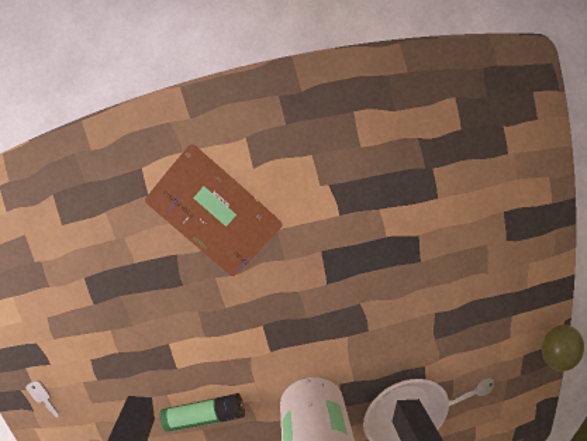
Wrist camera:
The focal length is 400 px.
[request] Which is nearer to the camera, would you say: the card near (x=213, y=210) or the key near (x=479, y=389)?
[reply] the card
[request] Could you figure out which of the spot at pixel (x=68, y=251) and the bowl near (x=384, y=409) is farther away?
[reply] the bowl near (x=384, y=409)
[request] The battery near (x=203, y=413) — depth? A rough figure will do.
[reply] 29 cm
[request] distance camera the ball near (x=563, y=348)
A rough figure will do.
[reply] 28 cm
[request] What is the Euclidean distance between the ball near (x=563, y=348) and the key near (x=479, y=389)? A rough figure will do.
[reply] 9 cm
